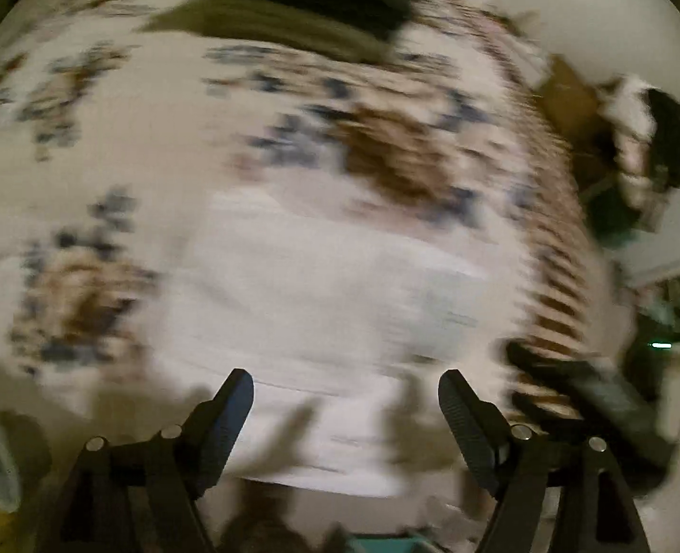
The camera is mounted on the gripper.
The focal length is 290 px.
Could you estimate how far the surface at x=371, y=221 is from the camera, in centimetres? 27.1 centimetres, roughly.
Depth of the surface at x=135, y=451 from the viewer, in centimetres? Roughly 5.8 centimetres from the viewpoint.
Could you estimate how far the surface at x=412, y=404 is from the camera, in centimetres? The depth is 26.6 centimetres.
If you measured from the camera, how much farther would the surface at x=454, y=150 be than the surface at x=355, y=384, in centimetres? Roughly 7.4 centimetres farther from the camera.
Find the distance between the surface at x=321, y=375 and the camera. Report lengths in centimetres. That's 25.0 centimetres.
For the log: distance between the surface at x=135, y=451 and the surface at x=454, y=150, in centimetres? About 40.2 centimetres apart.
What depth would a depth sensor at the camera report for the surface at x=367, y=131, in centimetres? Approximately 29.4 centimetres.
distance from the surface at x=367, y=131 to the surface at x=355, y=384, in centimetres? I get 26.3 centimetres.
